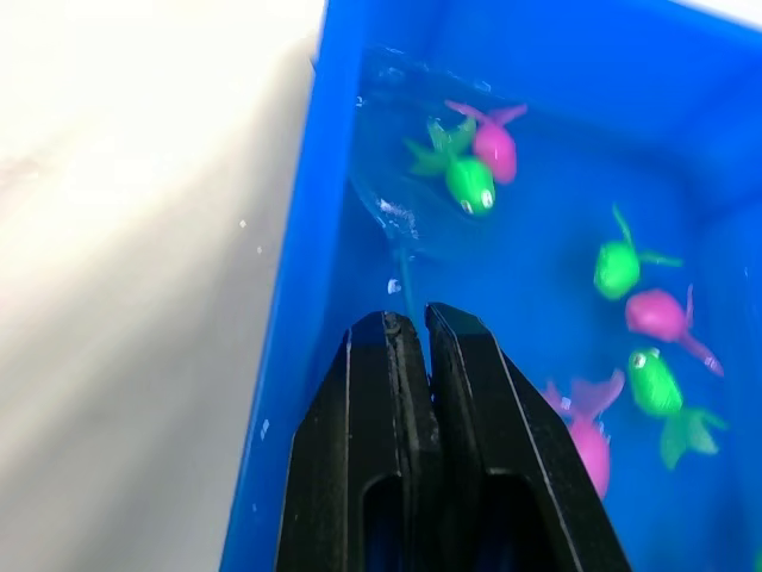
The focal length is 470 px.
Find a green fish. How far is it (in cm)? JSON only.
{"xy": [657, 393], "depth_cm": 15.8}
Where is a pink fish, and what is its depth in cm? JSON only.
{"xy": [655, 315], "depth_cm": 16.8}
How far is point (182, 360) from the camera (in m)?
0.150
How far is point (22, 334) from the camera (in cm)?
13.9
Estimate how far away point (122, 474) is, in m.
0.134
